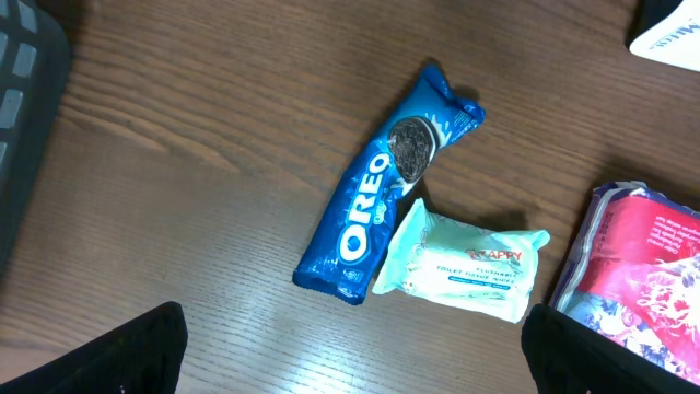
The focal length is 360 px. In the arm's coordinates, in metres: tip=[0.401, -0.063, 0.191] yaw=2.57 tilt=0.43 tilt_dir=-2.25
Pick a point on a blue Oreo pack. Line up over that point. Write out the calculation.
Blue Oreo pack: at (435, 116)
Going straight down, the gripper lands at: (341, 235)
Gap right in the image ~ 0.069 m
Gap up in the image ~ 0.088 m
Image right, in the arm's axes = (cos(yaw), sin(yaw)) = (cos(2.57), sin(2.57)) = (-0.841, 0.541)
Image up, in the arm's axes = (-sin(yaw), cos(yaw)) = (-0.541, -0.841)
Move = gap right * image right + gap up * image up = 0.069 * (-0.841, 0.541) + 0.088 * (-0.541, -0.841) = (-0.106, -0.037) m
Target = tip + move = (0.401, -0.063) + (-0.106, -0.037) = (0.295, -0.100) m
Distance to move = sqrt((-0.106)**2 + (-0.037)**2) = 0.112 m
Lined up before moving (within 0.02 m)? 0.112 >= 0.02, so no
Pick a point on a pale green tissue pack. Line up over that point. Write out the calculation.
Pale green tissue pack: at (457, 264)
Going straight down, the gripper lands at: (341, 235)
Gap right in the image ~ 0.085 m
Gap up in the image ~ -0.020 m
Image right, in the arm's axes = (cos(yaw), sin(yaw)) = (cos(2.57), sin(2.57)) = (-0.841, 0.541)
Image up, in the arm's axes = (-sin(yaw), cos(yaw)) = (-0.541, -0.841)
Move = gap right * image right + gap up * image up = 0.085 * (-0.841, 0.541) + (-0.020) * (-0.541, -0.841) = (-0.061, 0.063) m
Target = tip + move = (0.401, -0.063) + (-0.061, 0.063) = (0.340, 0.000) m
Distance to move = sqrt((-0.061)**2 + 0.063**2) = 0.088 m
Lined up before moving (within 0.02 m)? 0.088 >= 0.02, so no
